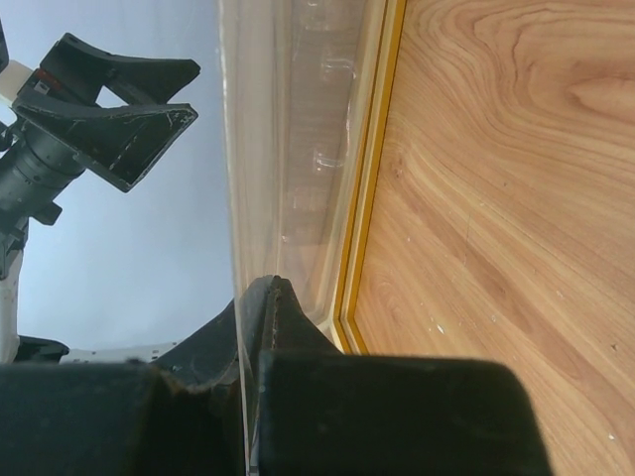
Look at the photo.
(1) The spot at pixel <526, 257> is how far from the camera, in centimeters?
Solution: It's roughly 19.1cm from the lens.
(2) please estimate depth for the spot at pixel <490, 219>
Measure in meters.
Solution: About 0.215m from the camera.
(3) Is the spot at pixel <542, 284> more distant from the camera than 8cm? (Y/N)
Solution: Y
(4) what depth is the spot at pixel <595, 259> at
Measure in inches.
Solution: 6.2in from the camera.
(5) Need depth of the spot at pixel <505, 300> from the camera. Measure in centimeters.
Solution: Around 20.4cm.
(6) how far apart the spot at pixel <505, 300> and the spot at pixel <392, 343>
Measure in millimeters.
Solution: The distance is about 143mm.
